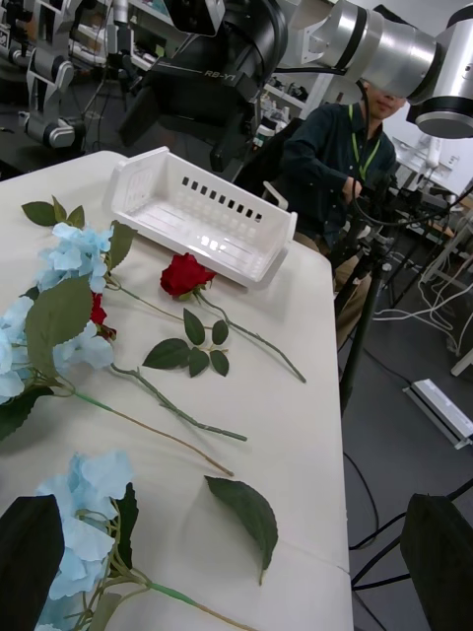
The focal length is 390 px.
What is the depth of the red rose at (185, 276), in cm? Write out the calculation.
True size ≈ 7.2 cm
Opposite edges: (172, 295), (197, 262)
Apparent size = √((197 − 172)² + (295 − 262)²) = 41 px
Distance from the camera = focal length × true size ÷ apparent size = 390 × 7.2 ÷ 41 = 68.5 cm
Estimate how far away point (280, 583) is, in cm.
37.4
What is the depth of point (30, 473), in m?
0.358
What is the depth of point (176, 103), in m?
0.370
